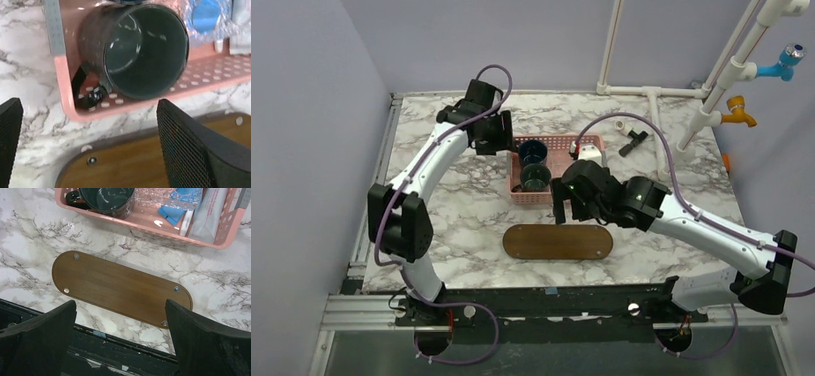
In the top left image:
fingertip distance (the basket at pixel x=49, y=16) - 0.12 meters
